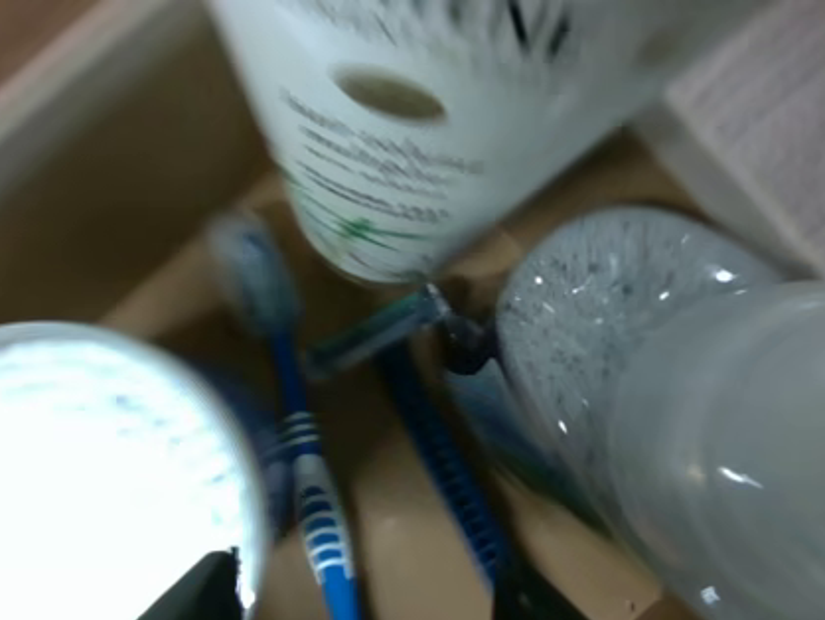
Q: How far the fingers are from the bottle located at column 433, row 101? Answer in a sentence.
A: Measured at the fingertips, my distance to the bottle located at column 433, row 101 is 6.7cm.
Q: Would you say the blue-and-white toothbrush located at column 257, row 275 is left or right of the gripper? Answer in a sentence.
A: In this image, the blue-and-white toothbrush located at column 257, row 275 sits on the gripper's left.
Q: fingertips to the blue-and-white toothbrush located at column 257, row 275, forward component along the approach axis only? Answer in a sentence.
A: Along the gripper's pointing direction, the blue-and-white toothbrush located at column 257, row 275 lies ahead of the fingertips by 11.8cm.
